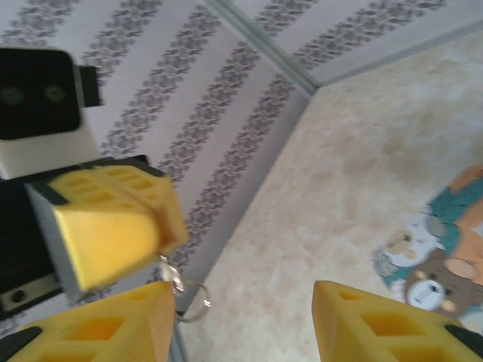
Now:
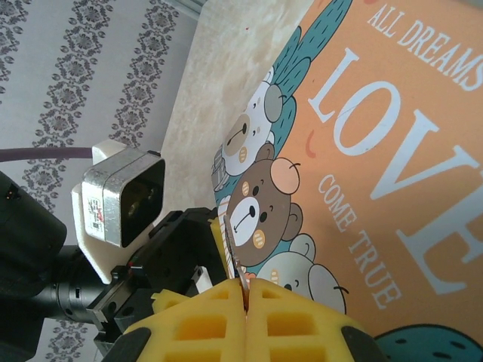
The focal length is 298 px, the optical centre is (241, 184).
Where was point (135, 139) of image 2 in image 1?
[234, 178]
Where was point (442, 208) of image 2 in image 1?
out of view
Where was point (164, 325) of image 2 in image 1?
on the gripper
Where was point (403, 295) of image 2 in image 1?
out of view
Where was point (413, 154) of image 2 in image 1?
out of view
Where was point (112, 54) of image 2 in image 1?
[237, 108]
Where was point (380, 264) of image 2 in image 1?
out of view
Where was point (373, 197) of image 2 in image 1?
out of view
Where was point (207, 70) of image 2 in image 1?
[323, 143]
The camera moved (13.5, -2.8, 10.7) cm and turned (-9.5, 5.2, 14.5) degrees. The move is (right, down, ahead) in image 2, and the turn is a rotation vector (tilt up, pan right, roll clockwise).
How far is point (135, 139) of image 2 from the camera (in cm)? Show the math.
Match in image 1: (234, 178)
Lens distortion: small
Corrected for the turn = (234, 178) rotated by (9.5, -5.2, -14.5) degrees = (199, 134)
Parallax in x = 199 - 135 = 64 px
Pixels from centre = 199 - 241 = -42 px
Depth = (focal length * move right - pixels from centre * move ahead) / parallax = (298 * 13.5 - (-42) * 10.7) / 64 = (4023 - (-449.4)) / 64 = 4472.4 / 64 = 69.9 cm
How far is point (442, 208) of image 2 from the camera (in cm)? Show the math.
Match in image 1: out of view, so can't triangulate
Depth by eye ~ 6.7 cm
